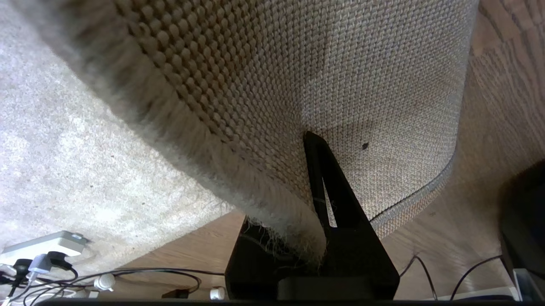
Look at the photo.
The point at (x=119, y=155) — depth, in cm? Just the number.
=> 36.5
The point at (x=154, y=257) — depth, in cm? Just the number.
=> 68.1
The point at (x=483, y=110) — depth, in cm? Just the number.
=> 34.7
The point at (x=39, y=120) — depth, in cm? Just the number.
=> 31.0
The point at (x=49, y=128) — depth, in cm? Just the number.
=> 32.1
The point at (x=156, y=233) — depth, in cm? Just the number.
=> 57.0
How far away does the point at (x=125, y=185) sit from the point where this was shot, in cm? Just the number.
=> 42.2
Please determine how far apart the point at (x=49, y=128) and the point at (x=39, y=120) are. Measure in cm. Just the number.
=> 1.4
